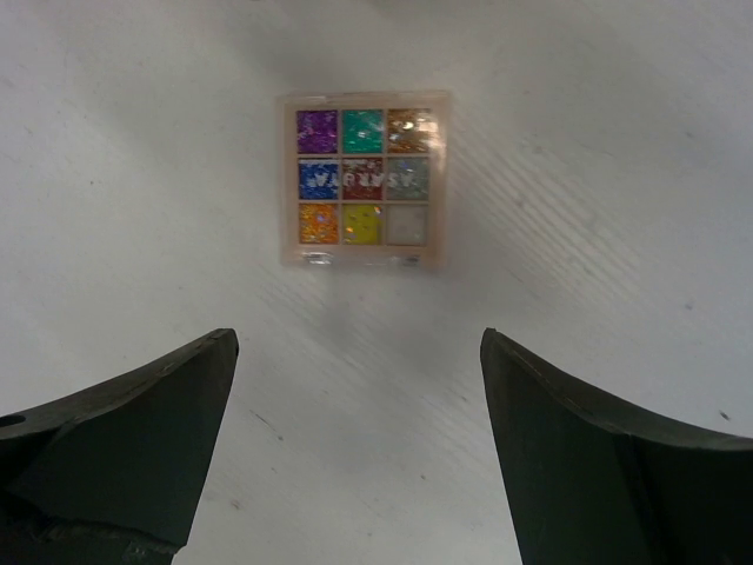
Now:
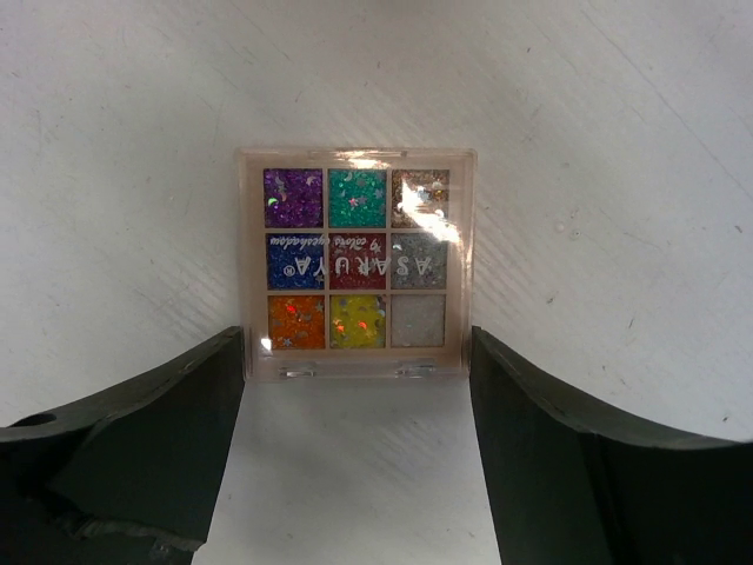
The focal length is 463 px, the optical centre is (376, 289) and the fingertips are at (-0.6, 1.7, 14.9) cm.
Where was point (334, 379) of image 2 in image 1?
[346, 268]
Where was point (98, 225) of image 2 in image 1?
[190, 162]
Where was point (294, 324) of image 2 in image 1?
[317, 225]
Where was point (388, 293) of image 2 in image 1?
[384, 203]
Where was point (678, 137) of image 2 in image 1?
[626, 59]
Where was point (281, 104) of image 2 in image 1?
[309, 66]
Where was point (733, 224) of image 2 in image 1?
[684, 131]
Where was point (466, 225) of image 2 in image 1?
[442, 150]
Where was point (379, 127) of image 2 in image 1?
[378, 76]
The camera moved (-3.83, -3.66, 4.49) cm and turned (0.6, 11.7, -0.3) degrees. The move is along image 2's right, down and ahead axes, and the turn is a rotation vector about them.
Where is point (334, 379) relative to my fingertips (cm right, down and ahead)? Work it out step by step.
Same point in image 1: (346, 268)
Lens distortion: small
With the camera's turn undone = (346, 268) rotated by (-0.6, -11.7, 0.3) degrees = (249, 272)
Parallax in y = 272 − 379 = -107 px
Pixels from centre = 272 − 289 = -17 px
Depth = (focal length × move down − pixels from centre × move ahead) / parallax = (463 × (-3.66) − (-17) × 4.49) / (-107) = (-1694.58 − (-76.33)) / (-107) = -1618.25 / (-107) = 15.1 cm
Right of the camera = (x − centre x) × depth / focal length = (334 − 376) × 15.1 / 463 = -1.4 cm
Down from the camera = (y − centre y) × depth / focal length = (379 − 289) × 15.1 / 463 = 2.9 cm
From the fingertips = (right, down, depth) − fingertips = (-1.4, 2.9, 15.1) − (-0.6, 1.7, 14.9) = (-0.8, 1.2, 0.2) cm
Between the fingers? yes
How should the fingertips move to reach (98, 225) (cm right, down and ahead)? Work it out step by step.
Same point in image 1: (190, 162)
Lens distortion: small
With the camera's turn undone = (190, 162) rotated by (-0.6, -11.7, 0.3) degrees = (70, 152)
Parallax in y = 152 − 225 = -73 px
Pixels from centre = 152 − 289 = -137 px
Depth = (focal length × move down − pixels from centre × move ahead) / parallax = (463 × (-3.66) − (-137) × 4.49) / (-73) = (-1694.58 − (-615.13)) / (-73) = -1079.45 / (-73) = 14.8 cm
Right of the camera = (x − centre x) × depth / focal length = (98 − 376) × 14.8 / 463 = -8.9 cm
Down from the camera = (y − centre y) × depth / focal length = (225 − 289) × 14.8 / 463 = -2.0 cm
From the fingertips = (right, down, depth) − fingertips = (-8.9, -2.0, 14.8) − (-0.6, 1.7, 14.9) = (-8.3, -3.7, -0.1) cm
Between the fingers? no
